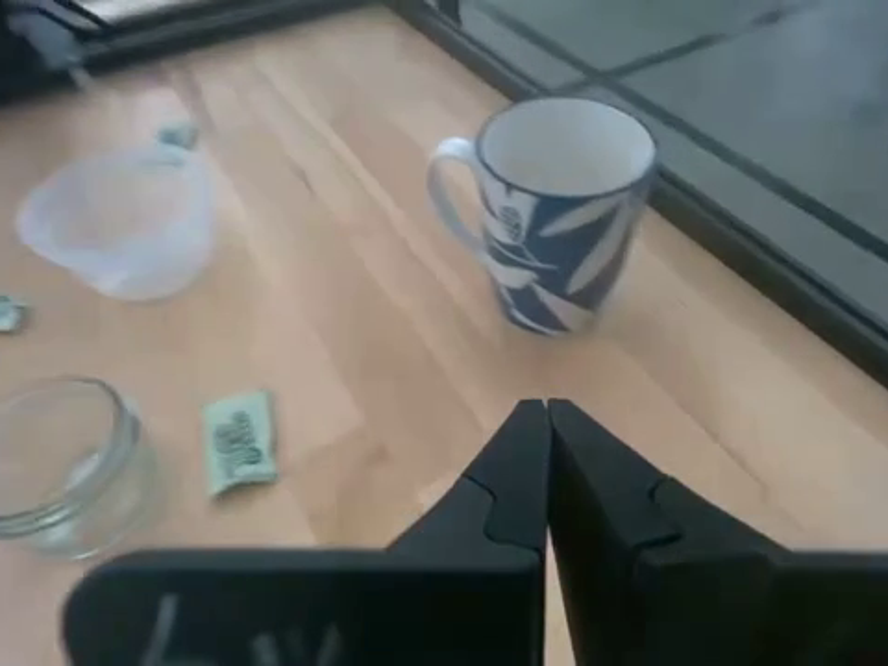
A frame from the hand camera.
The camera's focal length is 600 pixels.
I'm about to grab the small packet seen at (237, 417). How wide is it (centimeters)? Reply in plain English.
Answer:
3.3 centimetres, roughly.
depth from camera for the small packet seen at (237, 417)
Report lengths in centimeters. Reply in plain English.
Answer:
About 31.3 centimetres from the camera.
